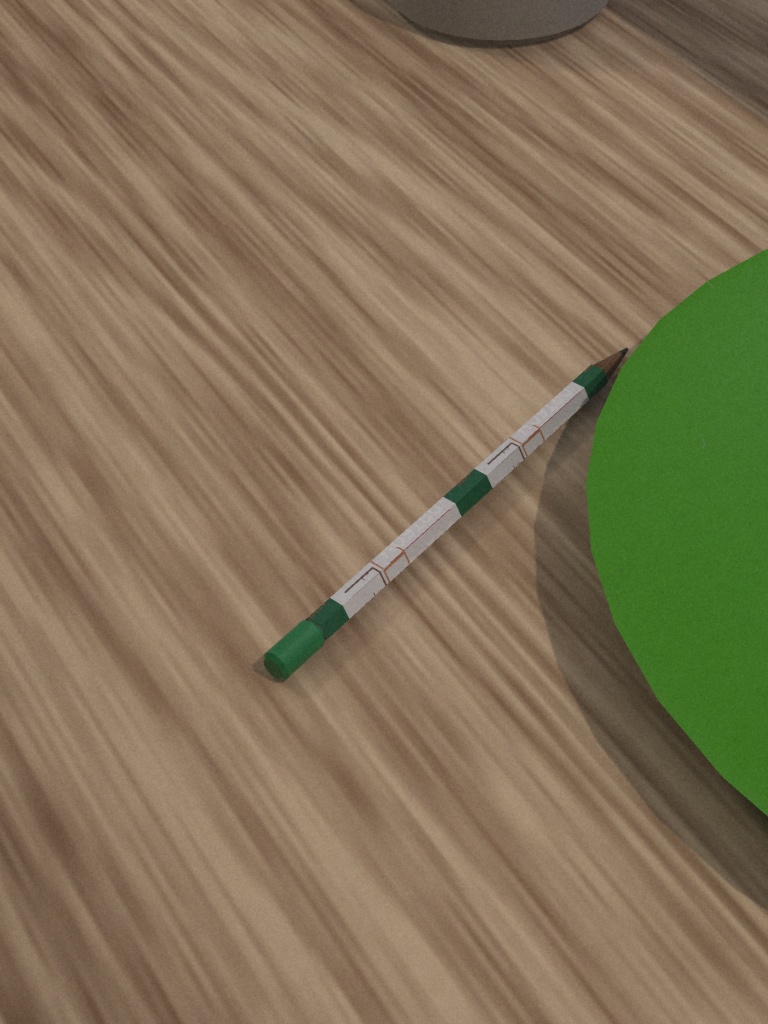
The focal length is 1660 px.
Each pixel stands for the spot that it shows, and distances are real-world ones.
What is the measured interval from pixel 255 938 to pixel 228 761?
0.136 ft

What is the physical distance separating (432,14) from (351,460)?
20.2cm

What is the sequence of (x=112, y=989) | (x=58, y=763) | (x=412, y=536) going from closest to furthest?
(x=112, y=989) → (x=58, y=763) → (x=412, y=536)

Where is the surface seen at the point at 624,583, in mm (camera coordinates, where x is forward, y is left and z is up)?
(347, -50, -15)

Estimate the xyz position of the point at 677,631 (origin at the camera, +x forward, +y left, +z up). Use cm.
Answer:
(34.1, -6.0, -2.5)

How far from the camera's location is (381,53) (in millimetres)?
538

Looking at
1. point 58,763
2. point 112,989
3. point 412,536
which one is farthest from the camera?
point 412,536

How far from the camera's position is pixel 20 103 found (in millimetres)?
519

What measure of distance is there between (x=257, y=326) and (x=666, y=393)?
0.113m

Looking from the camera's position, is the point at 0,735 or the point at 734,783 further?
the point at 0,735

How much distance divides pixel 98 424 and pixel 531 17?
8.50 inches

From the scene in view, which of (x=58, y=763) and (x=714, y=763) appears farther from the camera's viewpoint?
(x=58, y=763)

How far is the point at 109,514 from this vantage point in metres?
0.390

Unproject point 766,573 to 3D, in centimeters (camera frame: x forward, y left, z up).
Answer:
(36.4, -8.4, -1.3)

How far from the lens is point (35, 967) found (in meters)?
0.307

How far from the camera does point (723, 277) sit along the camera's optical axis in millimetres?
420

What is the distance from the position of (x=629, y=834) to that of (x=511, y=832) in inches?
0.91

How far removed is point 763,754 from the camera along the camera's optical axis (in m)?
0.318

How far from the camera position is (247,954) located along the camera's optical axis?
30.8 centimetres

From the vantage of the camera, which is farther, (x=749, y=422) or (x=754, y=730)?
(x=749, y=422)

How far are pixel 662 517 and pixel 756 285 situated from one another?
86mm

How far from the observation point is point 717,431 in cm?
39.0

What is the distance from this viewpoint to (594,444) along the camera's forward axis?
1.235 feet
